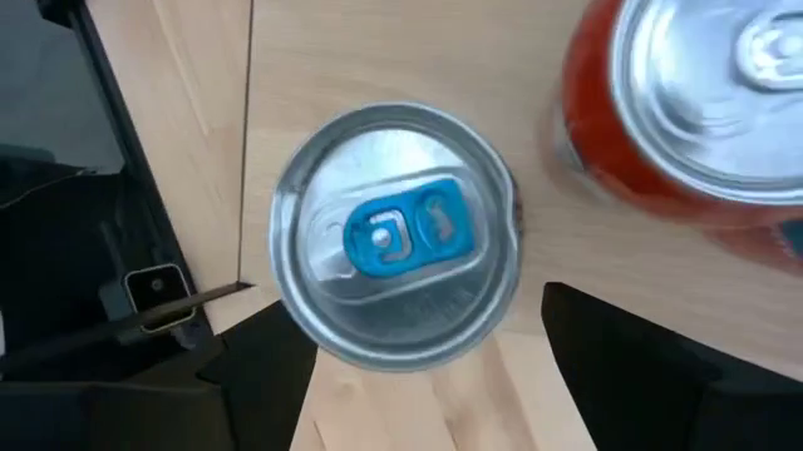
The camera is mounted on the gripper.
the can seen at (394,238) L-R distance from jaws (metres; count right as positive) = -0.01
